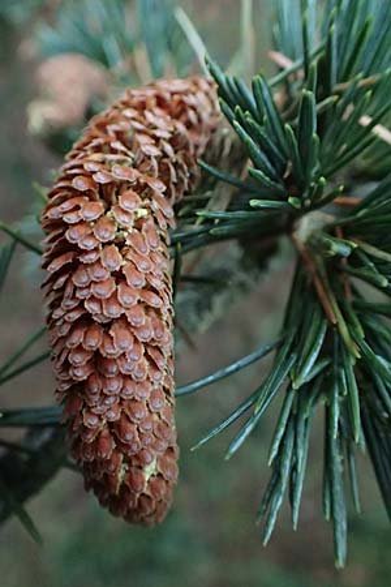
**Guess how far the elongated brown cone at pixel (124,288) is from the lens. Roughly is fine. Write numbers in words.**
thirteen centimetres

**For the elongated brown cone at pixel (124,288), is its width over 3 centimetres? True or false?**
false

